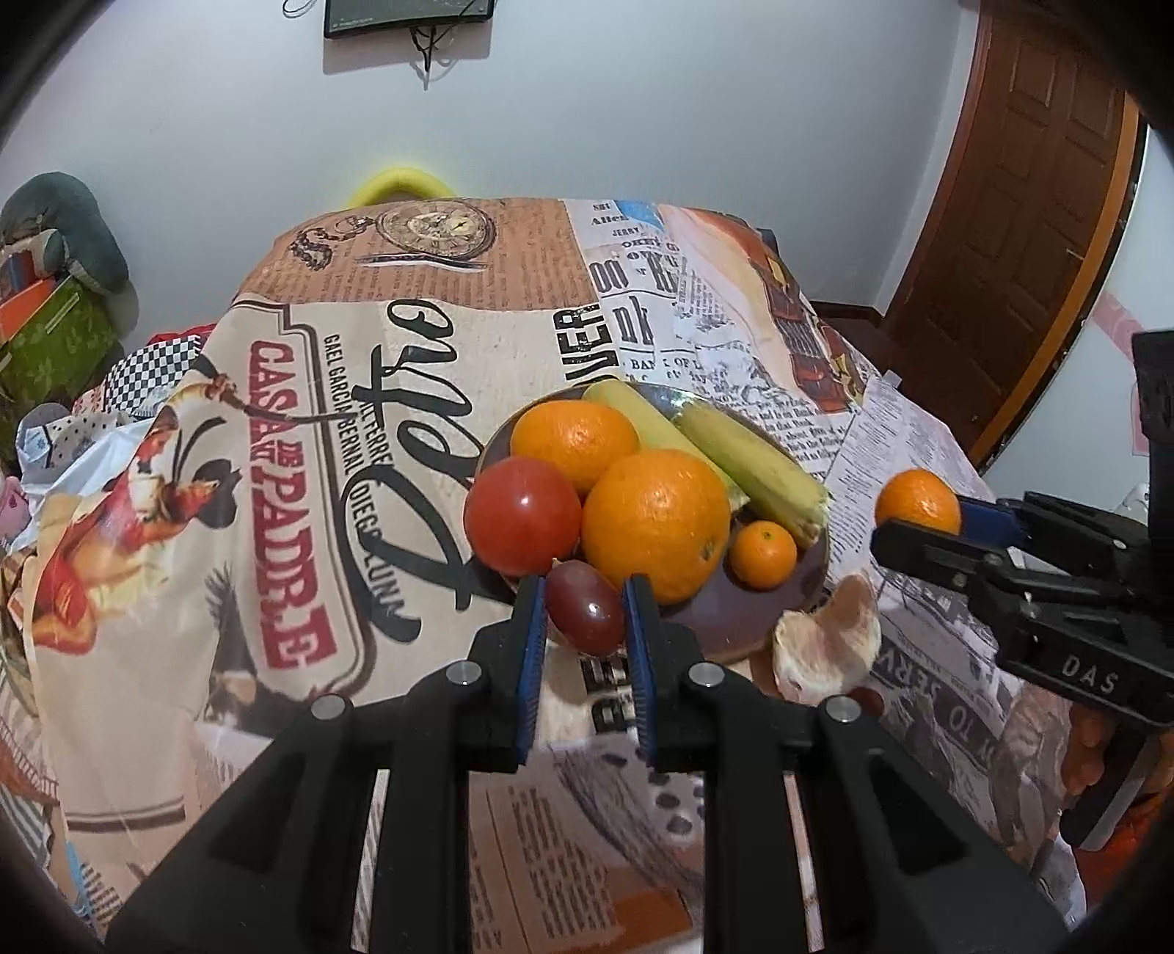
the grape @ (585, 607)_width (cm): 2
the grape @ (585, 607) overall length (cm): 3
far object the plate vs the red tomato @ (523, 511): plate
